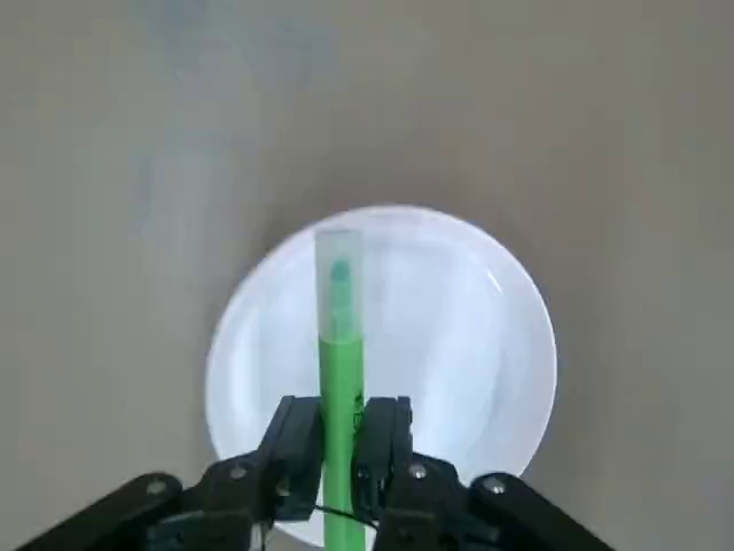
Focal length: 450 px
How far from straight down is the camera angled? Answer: roughly 11 deg
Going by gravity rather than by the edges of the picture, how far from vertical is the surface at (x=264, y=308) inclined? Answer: roughly 77 deg
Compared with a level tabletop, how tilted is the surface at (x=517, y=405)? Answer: roughly 15 deg
